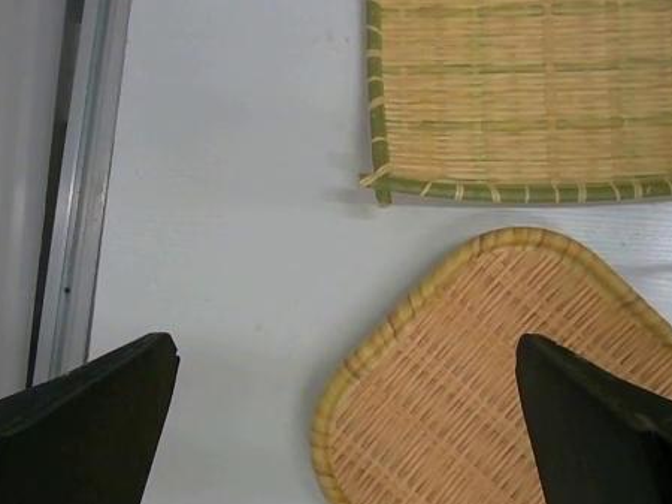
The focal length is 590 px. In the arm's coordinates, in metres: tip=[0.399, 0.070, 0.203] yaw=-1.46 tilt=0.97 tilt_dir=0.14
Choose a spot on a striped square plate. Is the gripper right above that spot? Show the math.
Striped square plate: pixel (559, 51)
Going straight down, the gripper lands at: (380, 339)
Gap right in the picture ≈ 0.105 m
Gap up in the picture ≈ 0.163 m
Picture right, in the arm's axes = (cos(yaw), sin(yaw)) = (cos(-1.46), sin(-1.46)) = (0.111, -0.994)
Picture up, in the arm's axes = (-sin(yaw), cos(yaw)) = (0.994, 0.111)
Move = gap right × picture right + gap up × picture up = 0.105 × (0.111, -0.994) + 0.163 × (0.994, 0.111) = (0.174, -0.086) m
Goal = tip + move = (0.399, 0.070) + (0.174, -0.086) = (0.573, -0.016) m
Length of the move = √(0.174² + (-0.086)²) = 0.194 m
Lined up (within 0.02 m)? 0.194 ≥ 0.02, so no
